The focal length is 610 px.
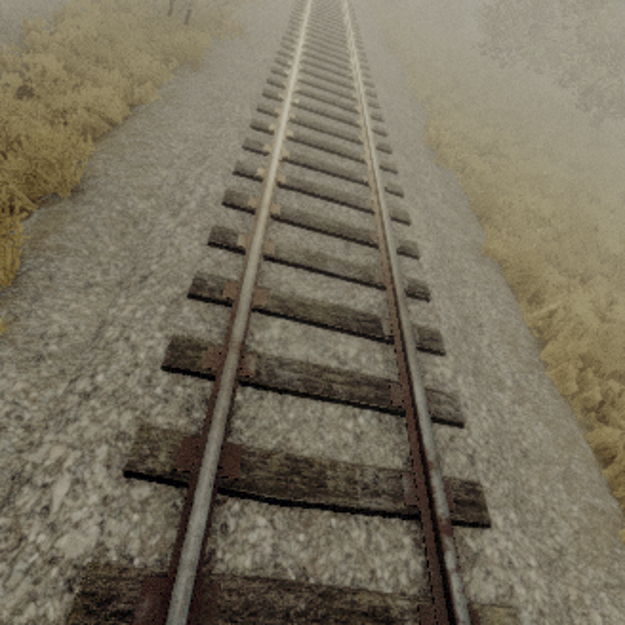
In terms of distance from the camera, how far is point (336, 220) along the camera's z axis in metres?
7.94

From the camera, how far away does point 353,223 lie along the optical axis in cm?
799

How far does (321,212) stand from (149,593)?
5.38 meters

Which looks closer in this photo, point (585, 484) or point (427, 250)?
point (585, 484)

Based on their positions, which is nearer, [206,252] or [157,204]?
[206,252]

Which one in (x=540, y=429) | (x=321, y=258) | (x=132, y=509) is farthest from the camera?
(x=321, y=258)

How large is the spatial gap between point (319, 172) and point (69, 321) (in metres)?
4.84

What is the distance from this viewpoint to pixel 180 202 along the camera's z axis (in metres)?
7.28

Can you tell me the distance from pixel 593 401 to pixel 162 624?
5507 millimetres

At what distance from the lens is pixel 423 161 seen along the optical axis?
11.8 meters

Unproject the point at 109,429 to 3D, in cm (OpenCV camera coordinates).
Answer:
(-126, 73, 434)

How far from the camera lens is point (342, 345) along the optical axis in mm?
5736

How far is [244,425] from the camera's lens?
183 inches

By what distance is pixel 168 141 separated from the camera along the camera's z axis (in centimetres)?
878

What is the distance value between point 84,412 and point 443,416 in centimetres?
271

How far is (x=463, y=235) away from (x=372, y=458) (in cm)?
543

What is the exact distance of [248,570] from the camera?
12.3 ft

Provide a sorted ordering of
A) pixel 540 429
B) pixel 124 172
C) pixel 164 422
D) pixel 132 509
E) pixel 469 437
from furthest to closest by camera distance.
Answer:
pixel 124 172, pixel 540 429, pixel 469 437, pixel 164 422, pixel 132 509

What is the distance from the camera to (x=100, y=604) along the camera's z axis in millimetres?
3377

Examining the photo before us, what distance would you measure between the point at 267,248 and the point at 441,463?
9.97 feet

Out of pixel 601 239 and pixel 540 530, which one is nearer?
pixel 540 530

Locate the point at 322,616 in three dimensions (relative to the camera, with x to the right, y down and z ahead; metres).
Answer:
(0.09, 1.65, 3.56)

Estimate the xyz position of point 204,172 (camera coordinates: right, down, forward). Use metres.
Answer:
(-1.32, -1.83, 8.06)
